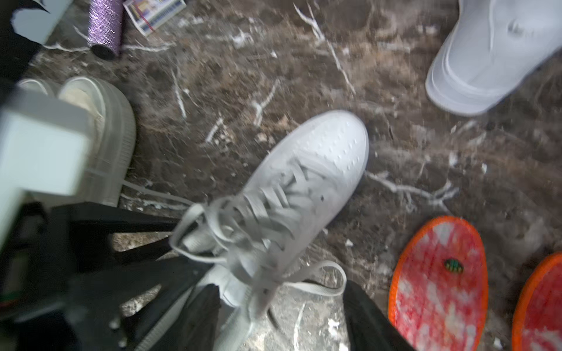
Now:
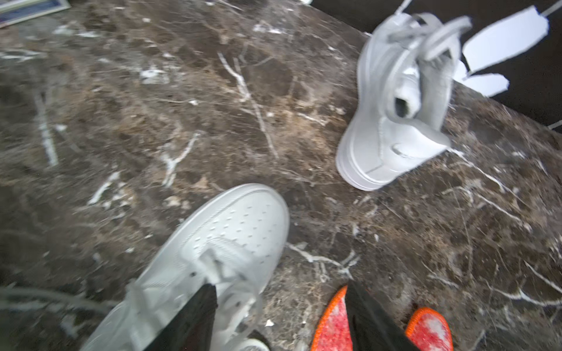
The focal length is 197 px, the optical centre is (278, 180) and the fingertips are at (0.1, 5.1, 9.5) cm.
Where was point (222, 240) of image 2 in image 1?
[305, 153]
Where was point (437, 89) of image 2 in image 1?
out of view
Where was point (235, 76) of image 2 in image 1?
[309, 22]
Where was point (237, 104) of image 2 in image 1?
[312, 48]
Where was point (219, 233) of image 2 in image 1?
[302, 146]
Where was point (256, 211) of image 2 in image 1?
[335, 131]
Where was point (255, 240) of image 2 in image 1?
[335, 153]
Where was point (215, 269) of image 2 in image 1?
[301, 171]
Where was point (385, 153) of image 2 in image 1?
[496, 43]
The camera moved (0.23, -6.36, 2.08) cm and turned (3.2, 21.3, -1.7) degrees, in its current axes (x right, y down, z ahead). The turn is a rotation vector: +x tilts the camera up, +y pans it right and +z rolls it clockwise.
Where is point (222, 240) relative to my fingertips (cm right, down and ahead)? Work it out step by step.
Same point in image 1: (305, 153)
Lens distortion: small
Corrected for the turn = (305, 153) rotated by (-3.2, -21.3, 1.7) degrees = (231, 164)
Parallax in y = 164 − 240 = -76 px
Pixels from centre = 164 − 180 = -16 px
Depth = (focal length × move down − pixels from centre × move ahead) / parallax = (197 × (-6.36) − (-16) × 2.08) / (-76) = (-1252.92 − (-33.28)) / (-76) = -1219.64 / (-76) = 16.0 cm
Right of the camera ≈ -4.5 cm
Down from the camera ≈ 4.6 cm
Offset = (right, down, depth) − fingertips = (-4.5, 4.6, 16.0) − (0.1, 5.1, 9.5) = (-4.6, -0.5, 6.5) cm
Between the fingers? no
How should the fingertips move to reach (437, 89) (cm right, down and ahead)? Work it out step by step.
Same point in image 1: out of view, so can't triangulate
Depth by eye ≈ 21.5 cm
Right of the camera ≈ 17.4 cm
Down from the camera ≈ -9.3 cm
Offset = (right, down, depth) − fingertips = (17.4, -9.3, 21.5) − (0.1, 5.1, 9.5) = (17.3, -14.4, 12.0) cm
Between the fingers? no
